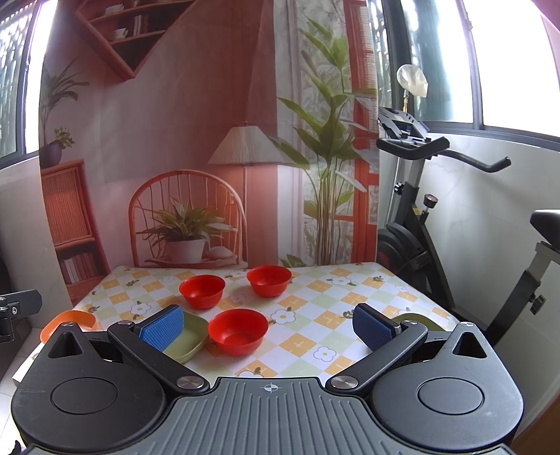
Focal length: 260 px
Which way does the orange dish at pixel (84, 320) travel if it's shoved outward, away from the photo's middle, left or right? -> Left
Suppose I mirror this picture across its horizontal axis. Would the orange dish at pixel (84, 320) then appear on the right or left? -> Left
